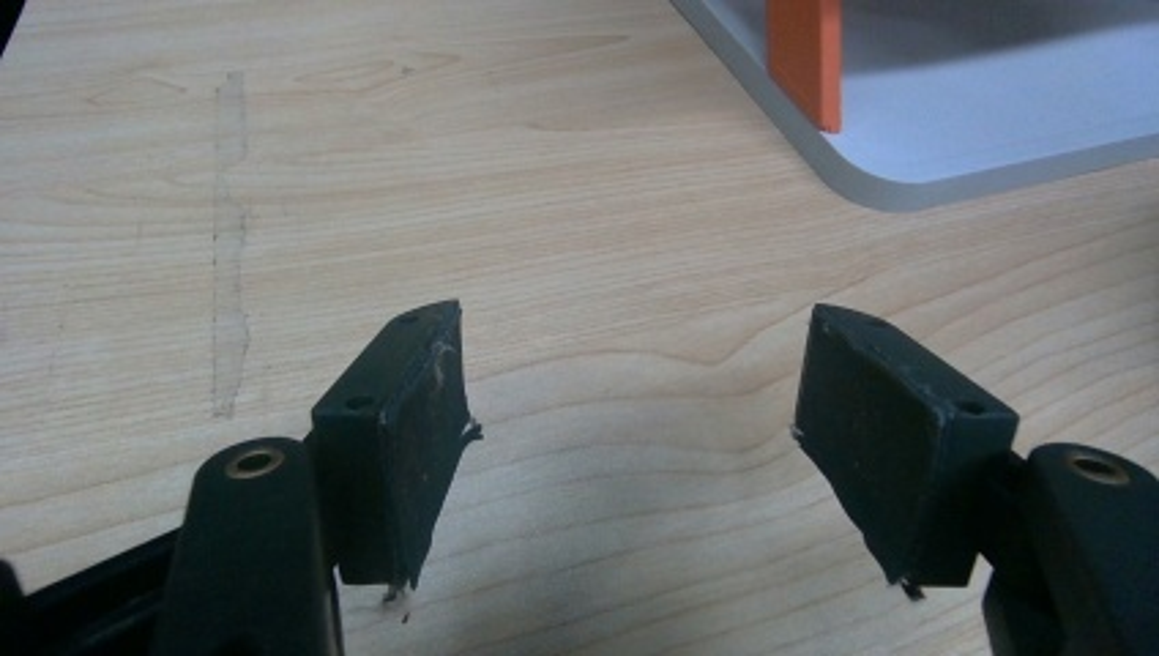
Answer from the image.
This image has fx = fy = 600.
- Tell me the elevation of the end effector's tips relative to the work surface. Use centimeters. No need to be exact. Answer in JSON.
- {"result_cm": 3}
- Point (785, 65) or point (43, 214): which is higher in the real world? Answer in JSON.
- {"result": "point (785, 65)"}
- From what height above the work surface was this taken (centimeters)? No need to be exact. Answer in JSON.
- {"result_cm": 13}
